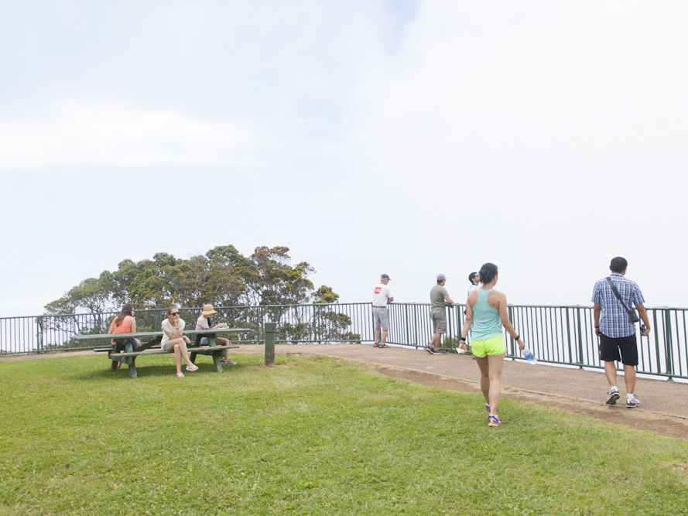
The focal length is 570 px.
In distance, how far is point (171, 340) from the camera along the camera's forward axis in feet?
35.3

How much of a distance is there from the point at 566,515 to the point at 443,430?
203 cm

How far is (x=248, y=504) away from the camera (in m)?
4.41

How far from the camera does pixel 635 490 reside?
180 inches

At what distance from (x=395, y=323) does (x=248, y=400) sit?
8.29m

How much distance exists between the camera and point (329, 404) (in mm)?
7587

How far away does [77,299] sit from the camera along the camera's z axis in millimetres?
31609

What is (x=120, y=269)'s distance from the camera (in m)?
32.5

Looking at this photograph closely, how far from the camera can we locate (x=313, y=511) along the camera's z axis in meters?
4.27

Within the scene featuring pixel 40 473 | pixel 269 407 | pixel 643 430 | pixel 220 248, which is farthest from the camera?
pixel 220 248

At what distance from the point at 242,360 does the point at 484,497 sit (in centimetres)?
893

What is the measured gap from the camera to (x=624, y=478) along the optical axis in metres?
4.82

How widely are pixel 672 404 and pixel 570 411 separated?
5.21ft

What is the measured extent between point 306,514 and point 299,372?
6507 millimetres

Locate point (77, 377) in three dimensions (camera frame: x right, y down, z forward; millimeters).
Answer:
(-5150, 2310, 10971)

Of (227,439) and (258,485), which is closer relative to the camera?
(258,485)

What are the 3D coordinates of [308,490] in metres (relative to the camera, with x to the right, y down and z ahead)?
(-0.29, 1.90, 4.65)

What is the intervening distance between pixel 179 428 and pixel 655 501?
4762 millimetres

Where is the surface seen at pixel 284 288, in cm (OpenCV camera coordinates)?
(-309, 158, 2950)

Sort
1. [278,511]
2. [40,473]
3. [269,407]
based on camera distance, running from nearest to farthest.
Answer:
[278,511]
[40,473]
[269,407]

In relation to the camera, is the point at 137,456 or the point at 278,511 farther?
the point at 137,456

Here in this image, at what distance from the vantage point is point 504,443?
18.7ft

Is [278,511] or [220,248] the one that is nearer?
[278,511]
